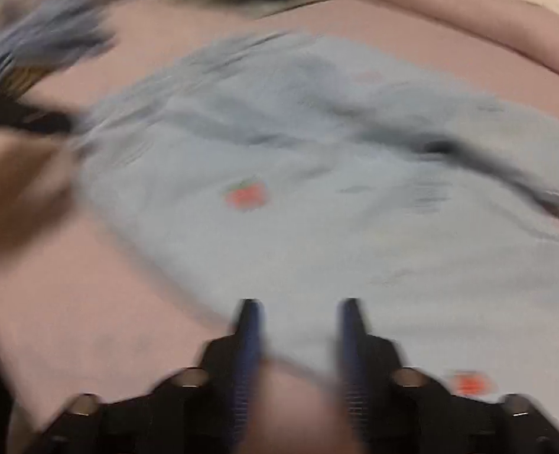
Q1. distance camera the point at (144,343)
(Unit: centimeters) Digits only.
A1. 14.4

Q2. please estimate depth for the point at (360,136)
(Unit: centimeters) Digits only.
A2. 23.0

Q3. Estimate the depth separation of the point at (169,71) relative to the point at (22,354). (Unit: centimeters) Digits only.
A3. 16.2

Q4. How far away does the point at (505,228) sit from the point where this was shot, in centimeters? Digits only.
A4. 17.1

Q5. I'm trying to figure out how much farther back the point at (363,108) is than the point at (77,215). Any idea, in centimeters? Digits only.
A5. 5.6

